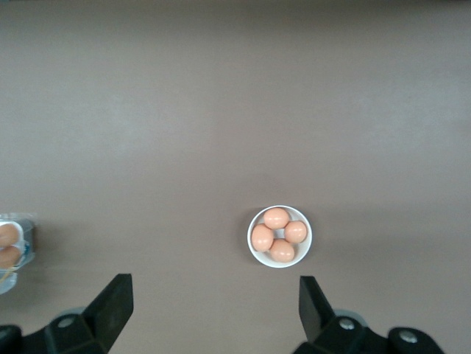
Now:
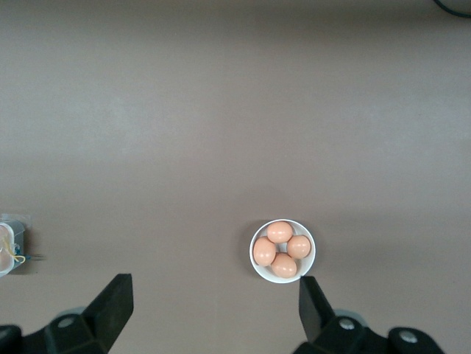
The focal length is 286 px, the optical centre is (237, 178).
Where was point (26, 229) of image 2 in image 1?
[34, 227]
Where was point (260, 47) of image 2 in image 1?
[250, 39]
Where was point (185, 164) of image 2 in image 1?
[182, 157]
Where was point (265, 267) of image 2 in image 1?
[263, 252]
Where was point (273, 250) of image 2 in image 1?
[270, 236]
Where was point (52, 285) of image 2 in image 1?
[61, 279]
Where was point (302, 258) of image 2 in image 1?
[299, 243]
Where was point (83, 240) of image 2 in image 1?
[88, 235]
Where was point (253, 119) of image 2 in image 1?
[246, 109]
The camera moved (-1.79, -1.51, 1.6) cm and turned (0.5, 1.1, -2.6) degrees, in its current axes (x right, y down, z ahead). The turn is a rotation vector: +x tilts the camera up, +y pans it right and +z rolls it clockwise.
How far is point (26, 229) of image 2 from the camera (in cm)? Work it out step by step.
Match in image 1: (34, 227)
Lens distortion: small
Corrected for the turn = (34, 227) rotated by (-0.5, -1.1, 2.6) degrees = (23, 221)
Disparity in y = 221 - 229 = -8 px, too small to triangulate
Estimated depth ~ 56.5 cm
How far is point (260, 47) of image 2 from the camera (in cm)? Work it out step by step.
Match in image 1: (250, 39)
Lens distortion: small
Corrected for the turn = (250, 39) rotated by (-0.5, -1.1, 2.6) degrees = (251, 43)
Disparity in x = 251 - 260 = -9 px, too small to triangulate
Estimated depth ~ 53.1 cm
